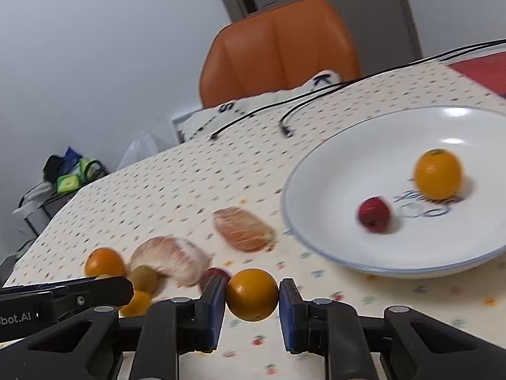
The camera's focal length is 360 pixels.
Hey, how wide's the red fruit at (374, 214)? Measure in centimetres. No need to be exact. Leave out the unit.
3
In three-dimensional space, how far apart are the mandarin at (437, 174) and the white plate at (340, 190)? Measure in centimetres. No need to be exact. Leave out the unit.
9
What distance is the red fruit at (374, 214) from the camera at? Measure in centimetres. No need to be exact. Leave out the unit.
23
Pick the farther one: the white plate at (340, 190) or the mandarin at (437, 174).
white plate
